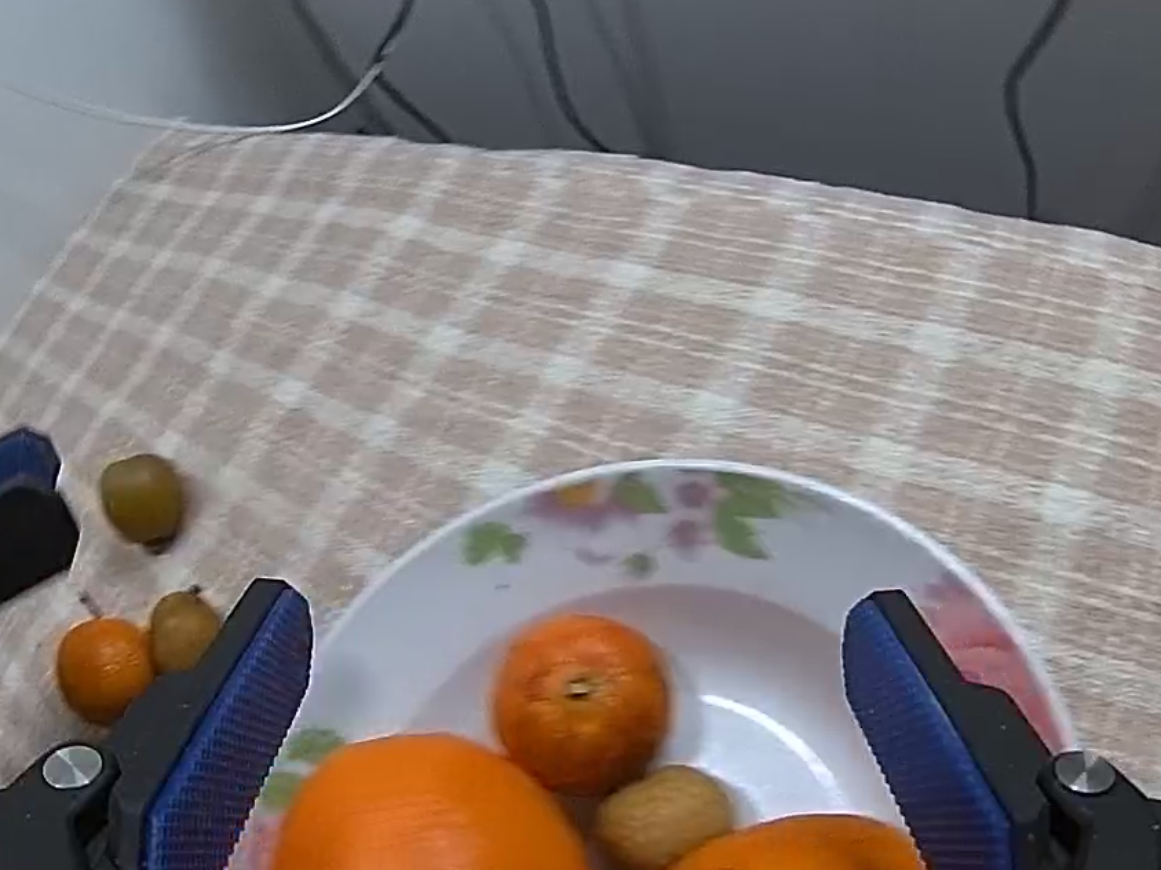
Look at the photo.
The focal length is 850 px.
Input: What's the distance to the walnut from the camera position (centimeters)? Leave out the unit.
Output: 14.8
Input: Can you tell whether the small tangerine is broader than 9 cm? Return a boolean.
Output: false
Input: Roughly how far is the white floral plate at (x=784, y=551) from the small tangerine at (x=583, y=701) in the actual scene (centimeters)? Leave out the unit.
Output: 5.2
